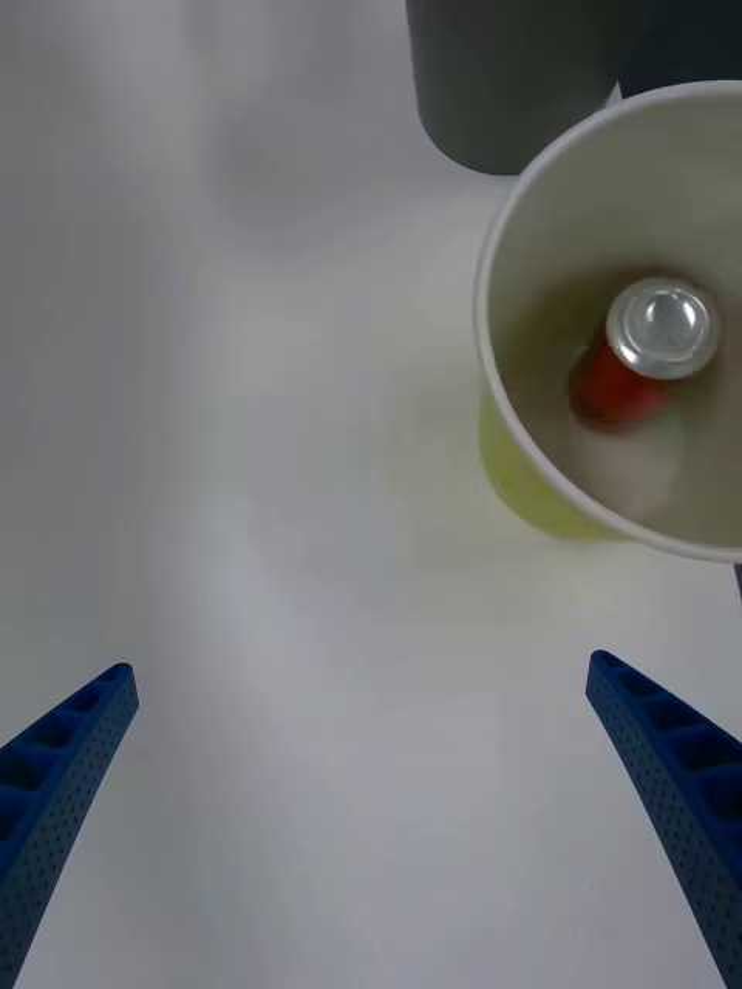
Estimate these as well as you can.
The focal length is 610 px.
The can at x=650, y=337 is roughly 2 inches across.
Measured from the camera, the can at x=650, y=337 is 13 inches away.
